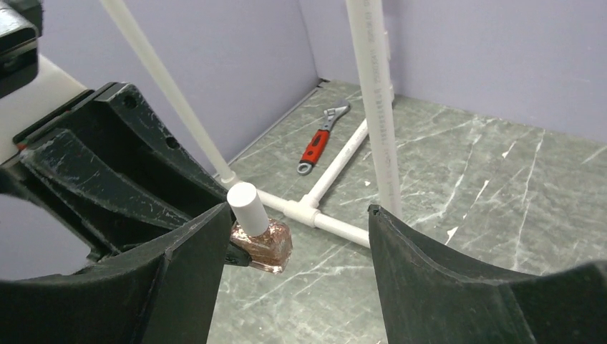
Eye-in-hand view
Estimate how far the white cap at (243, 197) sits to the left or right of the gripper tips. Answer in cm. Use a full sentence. Lining my fingers up with the white cap at (243, 197) takes a sideways move of 2.7 centimeters to the left.
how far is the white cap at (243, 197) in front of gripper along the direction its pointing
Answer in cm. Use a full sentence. Along the tool axis, the white cap at (243, 197) sits beyond the tool tip by 0.9 centimeters.
